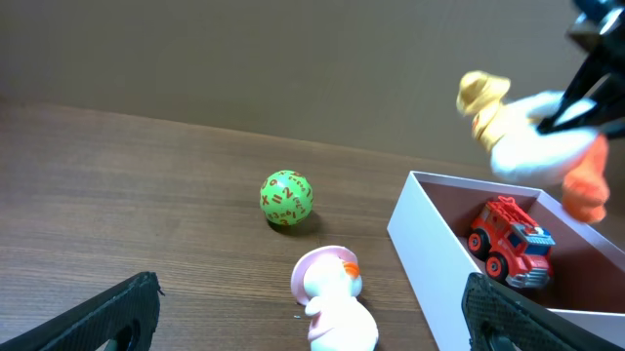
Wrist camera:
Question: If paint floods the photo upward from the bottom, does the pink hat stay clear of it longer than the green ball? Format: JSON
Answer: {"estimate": "no"}

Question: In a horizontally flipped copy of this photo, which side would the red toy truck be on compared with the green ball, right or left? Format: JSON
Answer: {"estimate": "left"}

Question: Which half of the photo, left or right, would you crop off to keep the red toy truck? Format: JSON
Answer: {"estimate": "left"}

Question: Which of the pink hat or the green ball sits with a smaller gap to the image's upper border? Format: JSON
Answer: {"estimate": "the green ball"}

